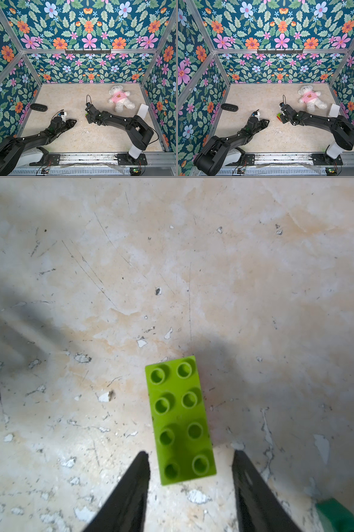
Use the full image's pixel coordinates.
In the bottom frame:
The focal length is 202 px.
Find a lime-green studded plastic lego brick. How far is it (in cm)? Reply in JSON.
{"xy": [179, 418], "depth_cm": 11.1}
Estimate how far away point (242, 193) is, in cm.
19.3
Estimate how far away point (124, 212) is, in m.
0.197
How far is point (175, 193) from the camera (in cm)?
19.8
